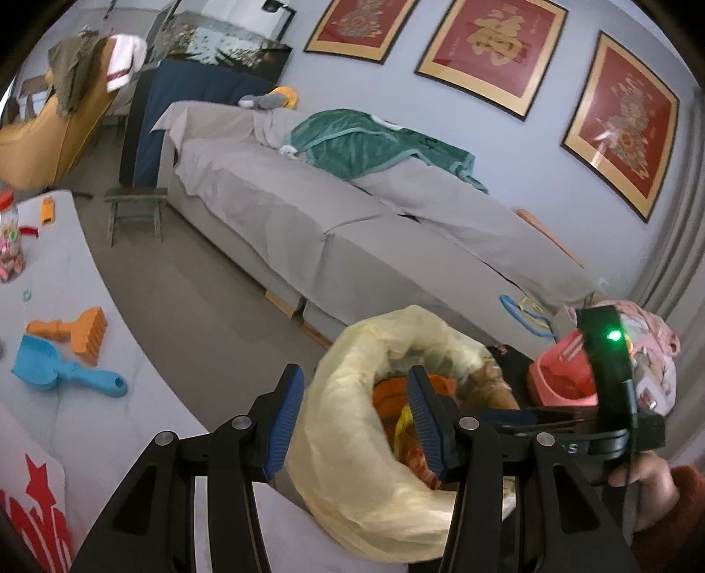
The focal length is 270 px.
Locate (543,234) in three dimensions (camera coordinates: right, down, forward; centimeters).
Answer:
(93.4, -31.6, 107.0)

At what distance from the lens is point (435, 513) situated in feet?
0.45

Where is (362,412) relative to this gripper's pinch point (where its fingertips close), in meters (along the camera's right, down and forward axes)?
(0.007, 0.049, 0.056)

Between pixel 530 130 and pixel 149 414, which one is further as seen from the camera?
pixel 530 130

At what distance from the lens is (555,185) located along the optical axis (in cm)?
102.9

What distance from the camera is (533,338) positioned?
26.37 inches

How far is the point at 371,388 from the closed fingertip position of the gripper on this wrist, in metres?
0.10

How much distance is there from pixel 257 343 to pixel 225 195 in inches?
23.19

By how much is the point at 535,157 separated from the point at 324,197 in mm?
1118

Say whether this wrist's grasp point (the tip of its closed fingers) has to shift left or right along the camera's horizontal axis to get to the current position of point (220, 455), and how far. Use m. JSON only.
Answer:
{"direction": "left", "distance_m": 0.037}

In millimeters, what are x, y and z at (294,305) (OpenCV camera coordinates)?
(-208, 24, 948)

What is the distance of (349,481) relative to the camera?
15.5 centimetres

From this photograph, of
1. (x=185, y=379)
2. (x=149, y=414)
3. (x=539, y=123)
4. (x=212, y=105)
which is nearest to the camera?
(x=149, y=414)

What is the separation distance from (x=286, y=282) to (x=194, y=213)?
25.13 inches

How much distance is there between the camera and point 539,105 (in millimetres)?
899

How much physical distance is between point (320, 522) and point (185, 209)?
1.38 m

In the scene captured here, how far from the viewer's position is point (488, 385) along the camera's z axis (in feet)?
0.94

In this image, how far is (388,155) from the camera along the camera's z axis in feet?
3.86

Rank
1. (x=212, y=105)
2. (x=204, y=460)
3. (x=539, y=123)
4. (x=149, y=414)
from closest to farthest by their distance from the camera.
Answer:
(x=204, y=460)
(x=149, y=414)
(x=539, y=123)
(x=212, y=105)

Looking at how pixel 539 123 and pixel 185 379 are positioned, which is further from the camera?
pixel 539 123

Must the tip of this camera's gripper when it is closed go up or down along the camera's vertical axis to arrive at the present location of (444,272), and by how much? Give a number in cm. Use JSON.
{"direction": "up", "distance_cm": 11.6}

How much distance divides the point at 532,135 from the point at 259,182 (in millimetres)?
1354

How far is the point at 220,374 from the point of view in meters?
0.71

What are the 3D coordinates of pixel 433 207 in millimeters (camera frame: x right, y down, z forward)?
(371, -424, 1176)

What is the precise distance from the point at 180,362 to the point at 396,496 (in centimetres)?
75.9

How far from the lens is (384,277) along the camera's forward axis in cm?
72.5

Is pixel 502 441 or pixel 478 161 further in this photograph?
pixel 478 161
